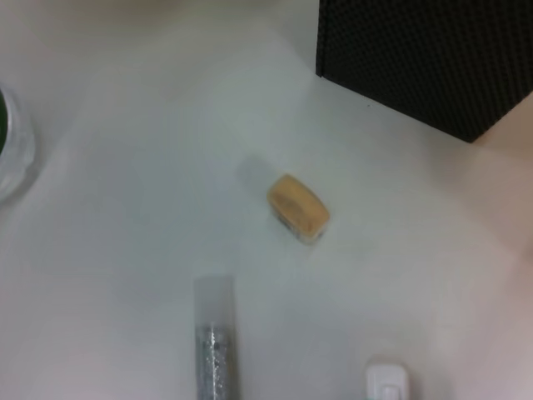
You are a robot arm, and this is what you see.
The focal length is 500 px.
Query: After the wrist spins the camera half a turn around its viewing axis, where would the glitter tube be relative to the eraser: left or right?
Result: right
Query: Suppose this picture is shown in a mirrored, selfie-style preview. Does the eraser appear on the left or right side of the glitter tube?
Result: left
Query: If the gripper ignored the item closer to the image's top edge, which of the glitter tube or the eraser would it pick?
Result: the glitter tube
